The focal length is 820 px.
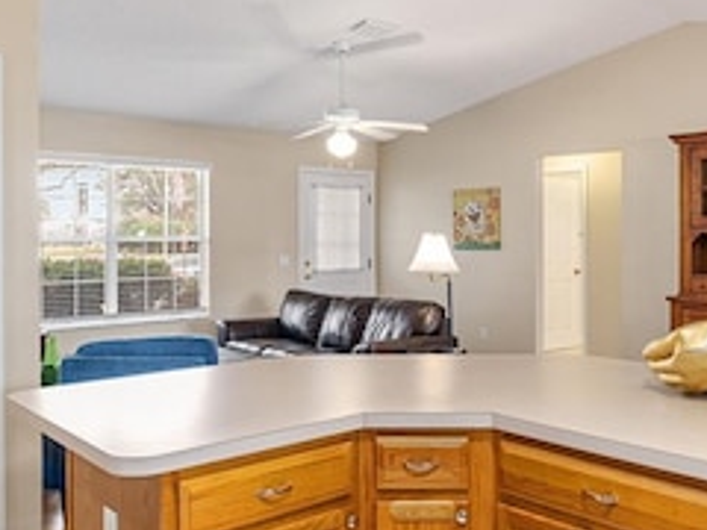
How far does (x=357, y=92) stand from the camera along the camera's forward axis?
691 centimetres

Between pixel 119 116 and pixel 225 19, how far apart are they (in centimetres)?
236

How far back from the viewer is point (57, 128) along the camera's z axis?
22.3 ft

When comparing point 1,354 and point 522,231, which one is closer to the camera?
point 1,354

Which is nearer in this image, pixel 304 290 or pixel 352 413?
pixel 352 413

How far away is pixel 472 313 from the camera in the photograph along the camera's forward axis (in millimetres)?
7628

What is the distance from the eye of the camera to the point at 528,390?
2208mm

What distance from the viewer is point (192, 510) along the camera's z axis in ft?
5.92

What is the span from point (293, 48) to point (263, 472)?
422 centimetres

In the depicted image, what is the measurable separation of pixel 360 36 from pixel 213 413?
3.89 metres

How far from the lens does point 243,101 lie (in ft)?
22.5

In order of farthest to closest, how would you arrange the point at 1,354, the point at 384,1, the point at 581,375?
the point at 384,1, the point at 1,354, the point at 581,375

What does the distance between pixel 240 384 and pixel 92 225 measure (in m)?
5.06

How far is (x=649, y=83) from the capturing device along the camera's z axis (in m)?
5.92

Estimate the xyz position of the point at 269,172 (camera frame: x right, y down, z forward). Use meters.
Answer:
(-0.74, -0.88, 7.87)

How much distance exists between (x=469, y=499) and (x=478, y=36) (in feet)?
14.0

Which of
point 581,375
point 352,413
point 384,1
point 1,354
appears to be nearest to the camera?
point 352,413

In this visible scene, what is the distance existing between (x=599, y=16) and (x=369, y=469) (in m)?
4.33

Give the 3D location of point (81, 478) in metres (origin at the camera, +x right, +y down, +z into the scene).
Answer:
(-0.65, 0.52, 2.13)

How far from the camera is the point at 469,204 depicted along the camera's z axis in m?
7.54

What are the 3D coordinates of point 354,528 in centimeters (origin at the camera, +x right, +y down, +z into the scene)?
(2, 65, 206)

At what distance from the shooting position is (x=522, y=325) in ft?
23.5
